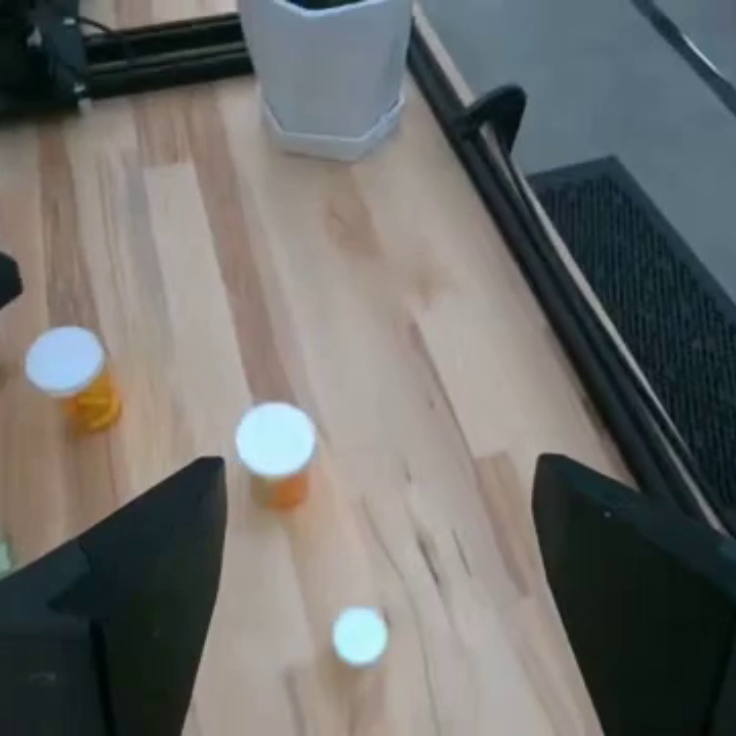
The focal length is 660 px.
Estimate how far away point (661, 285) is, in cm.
86.9
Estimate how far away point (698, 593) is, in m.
0.06
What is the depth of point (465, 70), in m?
2.06
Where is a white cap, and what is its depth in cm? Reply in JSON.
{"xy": [64, 356], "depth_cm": 40.0}
